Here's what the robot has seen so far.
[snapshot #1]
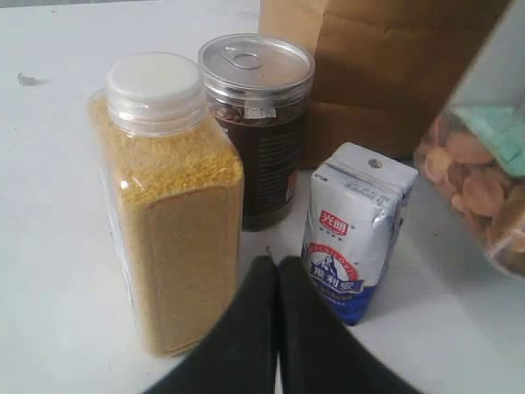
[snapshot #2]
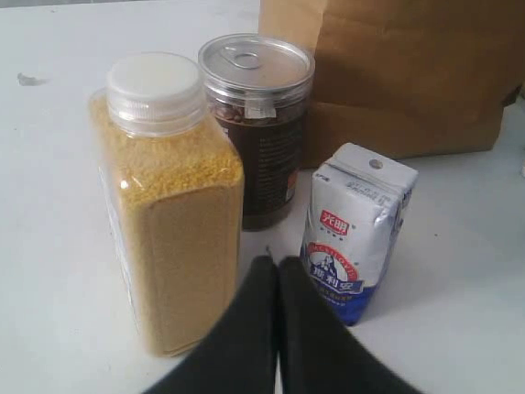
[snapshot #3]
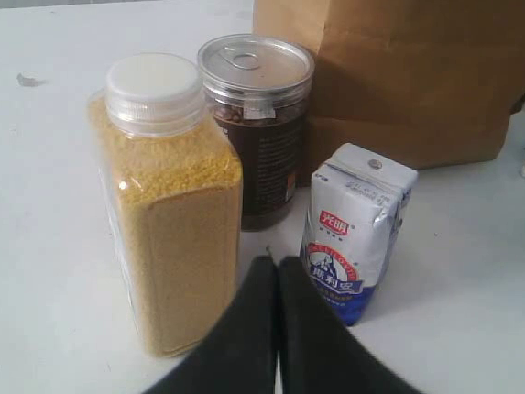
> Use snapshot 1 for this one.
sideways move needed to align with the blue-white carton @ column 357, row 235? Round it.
4 cm right
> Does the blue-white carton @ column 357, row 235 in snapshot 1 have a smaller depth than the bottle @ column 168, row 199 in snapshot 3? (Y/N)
N
